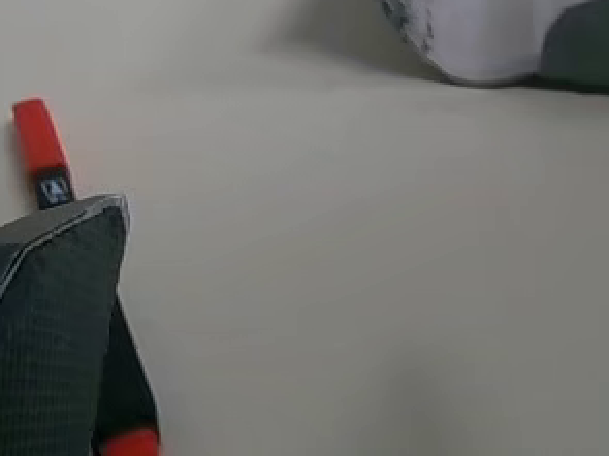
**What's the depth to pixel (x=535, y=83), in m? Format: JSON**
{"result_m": 0.23}

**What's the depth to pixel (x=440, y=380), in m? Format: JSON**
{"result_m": 0.16}

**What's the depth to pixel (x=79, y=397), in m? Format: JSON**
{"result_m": 0.09}

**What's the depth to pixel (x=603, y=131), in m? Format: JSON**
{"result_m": 0.21}

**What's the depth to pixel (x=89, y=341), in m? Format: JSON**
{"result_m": 0.09}

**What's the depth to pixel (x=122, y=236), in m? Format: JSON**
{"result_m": 0.11}

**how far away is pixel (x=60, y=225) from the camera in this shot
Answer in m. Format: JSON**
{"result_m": 0.09}

